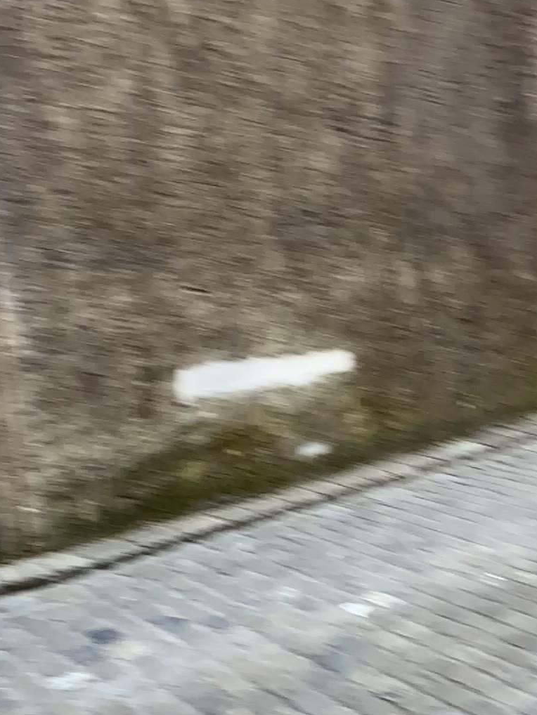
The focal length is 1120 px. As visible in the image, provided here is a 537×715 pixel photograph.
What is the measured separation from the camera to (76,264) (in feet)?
12.0

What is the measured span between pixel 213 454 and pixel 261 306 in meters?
0.59

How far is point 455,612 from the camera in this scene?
327 centimetres

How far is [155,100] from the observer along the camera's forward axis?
3849 millimetres

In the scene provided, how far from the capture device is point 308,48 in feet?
14.3

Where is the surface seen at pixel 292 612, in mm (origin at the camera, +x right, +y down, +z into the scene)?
(71, 751, 3264)

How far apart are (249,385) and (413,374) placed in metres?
1.02

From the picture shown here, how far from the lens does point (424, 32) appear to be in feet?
16.0

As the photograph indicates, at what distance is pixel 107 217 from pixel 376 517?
4.83 ft

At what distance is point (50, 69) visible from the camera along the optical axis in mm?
3545

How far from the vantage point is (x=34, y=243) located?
3.53 metres

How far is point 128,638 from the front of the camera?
3049mm

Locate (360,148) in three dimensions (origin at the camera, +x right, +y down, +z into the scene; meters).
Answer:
(0.37, -0.84, 4.62)

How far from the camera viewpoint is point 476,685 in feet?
9.24

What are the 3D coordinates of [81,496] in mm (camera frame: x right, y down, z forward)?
(-621, 461, 3697)
